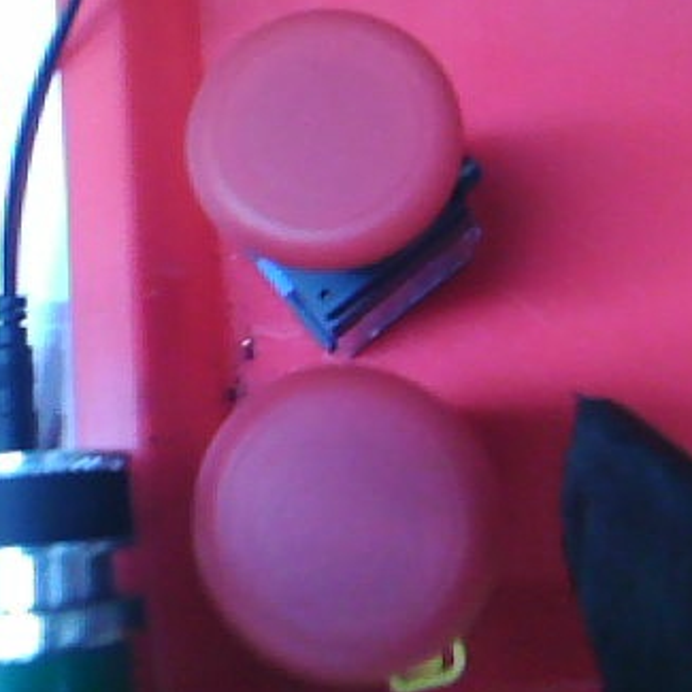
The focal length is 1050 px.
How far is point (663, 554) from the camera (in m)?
0.089
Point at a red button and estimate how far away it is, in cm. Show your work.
Pixel: (324, 143)
Endpoints: (188, 139), (460, 139)
Apparent size = 460 - 188 = 272 px
Actual size ≈ 3.8 cm
Depth = focal length · actual size / apparent size = 1050 · 3.8 / 272 = 14.7 cm
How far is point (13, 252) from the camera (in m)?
0.212
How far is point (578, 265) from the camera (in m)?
0.210
